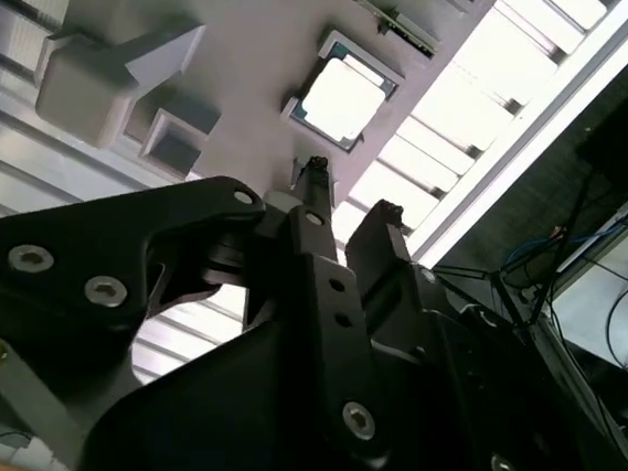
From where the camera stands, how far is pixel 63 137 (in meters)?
0.319

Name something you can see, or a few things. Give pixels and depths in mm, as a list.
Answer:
- cpu (343, 99): 280 mm

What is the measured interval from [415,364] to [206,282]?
0.171 ft

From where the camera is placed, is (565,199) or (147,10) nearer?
(147,10)

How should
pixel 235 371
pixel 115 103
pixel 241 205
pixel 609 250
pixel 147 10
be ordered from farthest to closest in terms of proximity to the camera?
pixel 609 250 > pixel 147 10 > pixel 115 103 > pixel 241 205 > pixel 235 371

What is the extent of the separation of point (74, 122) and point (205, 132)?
113mm

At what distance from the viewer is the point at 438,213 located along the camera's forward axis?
0.349 metres

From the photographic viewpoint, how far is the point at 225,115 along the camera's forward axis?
0.987 ft

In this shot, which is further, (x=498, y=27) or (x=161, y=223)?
(x=498, y=27)

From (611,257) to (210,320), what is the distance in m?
1.229

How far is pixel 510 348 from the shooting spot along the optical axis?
109 millimetres

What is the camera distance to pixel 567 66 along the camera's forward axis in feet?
0.943

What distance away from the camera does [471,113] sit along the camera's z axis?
12.00 inches

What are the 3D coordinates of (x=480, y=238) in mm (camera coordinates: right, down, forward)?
(521, 10, 1369)

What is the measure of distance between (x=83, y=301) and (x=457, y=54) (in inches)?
11.16

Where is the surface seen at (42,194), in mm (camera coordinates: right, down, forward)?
(-215, -32, 343)

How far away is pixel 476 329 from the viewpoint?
0.360ft

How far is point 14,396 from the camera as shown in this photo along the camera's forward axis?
6.5 cm
